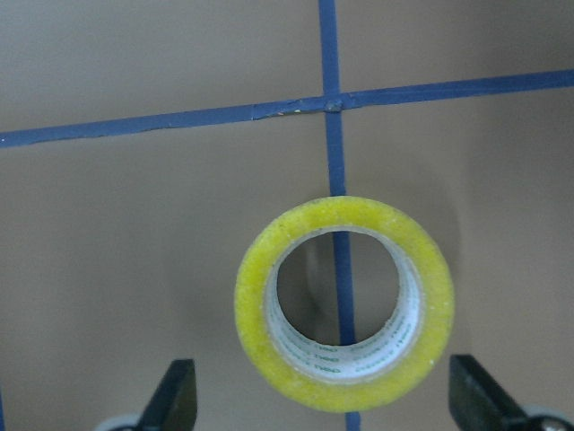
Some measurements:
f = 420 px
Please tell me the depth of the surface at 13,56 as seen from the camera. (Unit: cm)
26.7 centimeters
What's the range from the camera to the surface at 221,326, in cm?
26.8 centimeters
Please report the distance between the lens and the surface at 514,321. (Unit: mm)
254 millimeters
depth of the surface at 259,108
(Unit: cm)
25.7 centimeters
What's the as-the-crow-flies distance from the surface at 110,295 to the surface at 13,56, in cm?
16.7 centimeters
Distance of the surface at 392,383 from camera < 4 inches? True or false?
false
